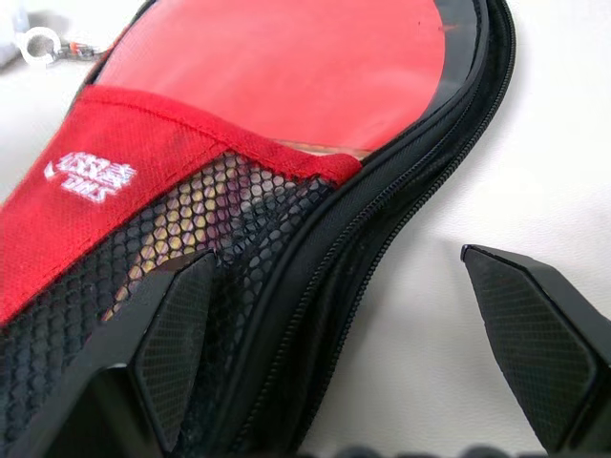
30 cm: is the surface at (305, 85) farther than that from the camera?
1) Yes
2) No
-> 2)
depth from camera for the surface at (269, 128)
1) 13 cm
2) 8 cm
-> 1)
Which one is closer up, the surface at (483, 135) or the surface at (297, 291)?
1) the surface at (483, 135)
2) the surface at (297, 291)
-> 2)
Compared with the surface at (524, 46), is the surface at (215, 294) closer to the camera?
1) Yes
2) No
-> 1)
Looking at this photo, what's the depth of the surface at (153, 248)?
1) 18 cm
2) 32 cm
3) 11 cm
4) 6 cm
-> 3)
What's the spatial distance between the surface at (297, 291) and the surface at (153, 248)?
1) 4 cm
2) 10 cm
3) 2 cm
-> 1)
Using depth, how far is the surface at (269, 128) from the surface at (524, 46)?
1) 10 cm
2) 7 cm
-> 1)
